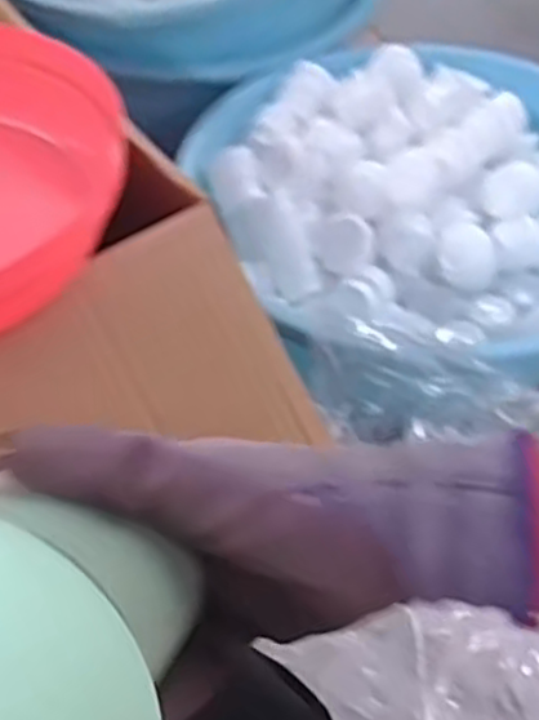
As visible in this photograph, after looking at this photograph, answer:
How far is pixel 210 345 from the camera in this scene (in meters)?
0.474

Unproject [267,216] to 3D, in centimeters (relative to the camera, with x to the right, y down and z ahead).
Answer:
(-0.5, -10.7, 75.6)

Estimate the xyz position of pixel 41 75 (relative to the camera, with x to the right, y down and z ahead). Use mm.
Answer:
(-124, -148, 517)

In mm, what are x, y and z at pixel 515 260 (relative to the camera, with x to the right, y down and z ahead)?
(195, -73, 801)

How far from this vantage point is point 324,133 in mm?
791

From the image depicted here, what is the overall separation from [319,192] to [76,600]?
0.599 meters

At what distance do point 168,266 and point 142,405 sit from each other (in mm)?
70

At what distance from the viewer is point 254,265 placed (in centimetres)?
75.0

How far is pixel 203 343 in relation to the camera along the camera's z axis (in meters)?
0.473

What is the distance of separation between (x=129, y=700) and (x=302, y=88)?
665 millimetres

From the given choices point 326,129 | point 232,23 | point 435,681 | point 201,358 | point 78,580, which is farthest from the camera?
point 232,23

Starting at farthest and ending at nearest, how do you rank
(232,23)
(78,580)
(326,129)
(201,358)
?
(232,23), (326,129), (201,358), (78,580)

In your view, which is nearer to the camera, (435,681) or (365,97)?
(435,681)

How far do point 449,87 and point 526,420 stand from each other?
39.1cm

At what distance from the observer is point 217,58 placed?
85.4 cm

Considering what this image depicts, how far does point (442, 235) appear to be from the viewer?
0.786 m

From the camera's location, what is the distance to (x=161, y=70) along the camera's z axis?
838mm

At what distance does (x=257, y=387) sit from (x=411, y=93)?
1.384 feet

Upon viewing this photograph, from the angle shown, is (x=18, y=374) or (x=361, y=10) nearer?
(x=18, y=374)

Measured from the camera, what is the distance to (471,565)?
0.266 meters

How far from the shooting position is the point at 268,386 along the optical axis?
1.587 ft

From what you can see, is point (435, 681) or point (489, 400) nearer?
point (435, 681)

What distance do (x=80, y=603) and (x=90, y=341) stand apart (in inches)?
9.72
